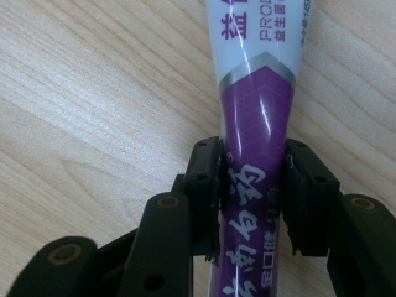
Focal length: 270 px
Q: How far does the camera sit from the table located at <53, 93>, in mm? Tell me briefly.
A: About 115 mm.
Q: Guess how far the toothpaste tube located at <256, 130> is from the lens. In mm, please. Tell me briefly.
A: Roughly 80 mm from the viewpoint.
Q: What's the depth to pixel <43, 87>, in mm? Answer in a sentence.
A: That's 115 mm.
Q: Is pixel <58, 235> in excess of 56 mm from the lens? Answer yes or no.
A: Yes.
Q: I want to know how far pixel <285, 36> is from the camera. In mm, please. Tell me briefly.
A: Close to 75 mm.
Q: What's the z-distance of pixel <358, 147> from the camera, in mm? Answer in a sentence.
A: The camera is 109 mm from pixel <358, 147>.
